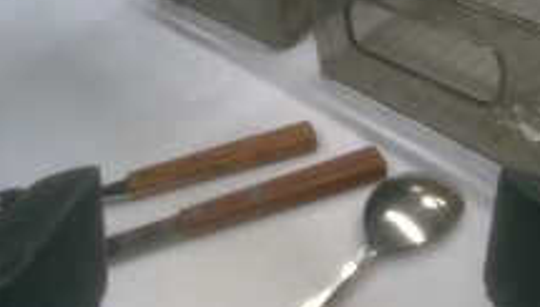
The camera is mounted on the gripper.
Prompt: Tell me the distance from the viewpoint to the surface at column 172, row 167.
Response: 27 centimetres

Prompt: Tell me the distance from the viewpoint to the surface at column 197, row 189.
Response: 27 centimetres

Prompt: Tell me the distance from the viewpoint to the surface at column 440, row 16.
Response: 23 centimetres

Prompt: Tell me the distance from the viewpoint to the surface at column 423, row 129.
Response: 28 centimetres

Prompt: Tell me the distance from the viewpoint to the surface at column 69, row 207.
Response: 8 centimetres

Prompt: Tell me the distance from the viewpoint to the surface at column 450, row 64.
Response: 30 centimetres

